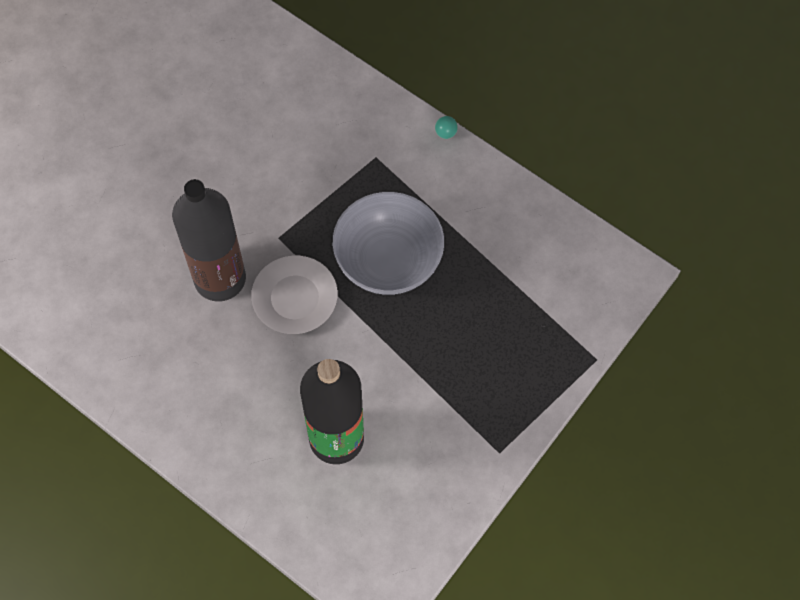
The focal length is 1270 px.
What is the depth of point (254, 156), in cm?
222.4
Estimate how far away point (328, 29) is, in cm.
347.4
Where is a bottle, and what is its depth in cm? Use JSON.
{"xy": [209, 242], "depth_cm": 191.3}
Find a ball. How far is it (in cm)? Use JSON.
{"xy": [446, 127], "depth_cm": 220.9}
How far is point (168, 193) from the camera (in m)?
2.192
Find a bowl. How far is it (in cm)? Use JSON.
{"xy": [388, 242], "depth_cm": 215.4}
